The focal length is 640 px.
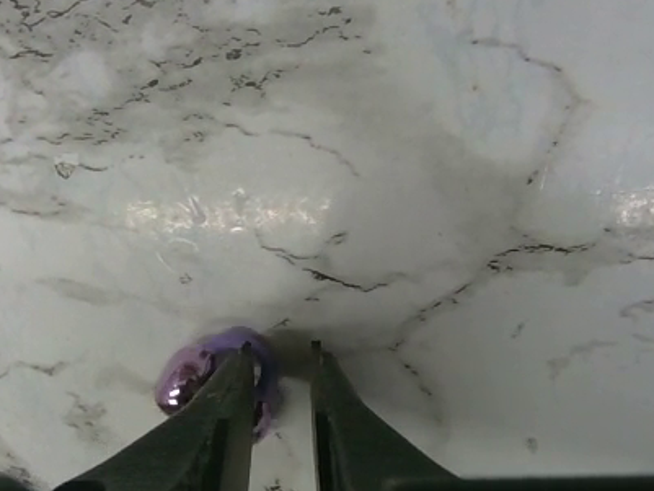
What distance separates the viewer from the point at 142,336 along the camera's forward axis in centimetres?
16.1

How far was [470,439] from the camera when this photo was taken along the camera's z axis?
148 millimetres

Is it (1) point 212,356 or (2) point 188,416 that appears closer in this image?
(2) point 188,416

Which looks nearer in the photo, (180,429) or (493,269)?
(180,429)

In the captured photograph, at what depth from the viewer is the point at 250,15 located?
0.411ft

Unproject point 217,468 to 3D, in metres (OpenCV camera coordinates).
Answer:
(-0.016, 0.033, 0.093)

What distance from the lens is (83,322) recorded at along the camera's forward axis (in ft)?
0.54

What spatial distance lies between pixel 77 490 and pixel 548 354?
0.10 metres

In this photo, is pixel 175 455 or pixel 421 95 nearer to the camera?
pixel 175 455

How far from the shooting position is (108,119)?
5.56 inches

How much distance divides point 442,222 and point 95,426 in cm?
11.6

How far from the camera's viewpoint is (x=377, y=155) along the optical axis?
12.9 centimetres

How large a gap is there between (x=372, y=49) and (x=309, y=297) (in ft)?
0.18

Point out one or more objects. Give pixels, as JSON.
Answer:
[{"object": "purple earbud", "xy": [193, 374]}]

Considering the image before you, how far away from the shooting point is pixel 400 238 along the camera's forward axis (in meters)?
0.13

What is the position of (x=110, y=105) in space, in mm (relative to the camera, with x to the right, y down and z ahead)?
(-47, -30, 140)

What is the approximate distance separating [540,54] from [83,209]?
105 mm

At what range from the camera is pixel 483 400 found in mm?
143
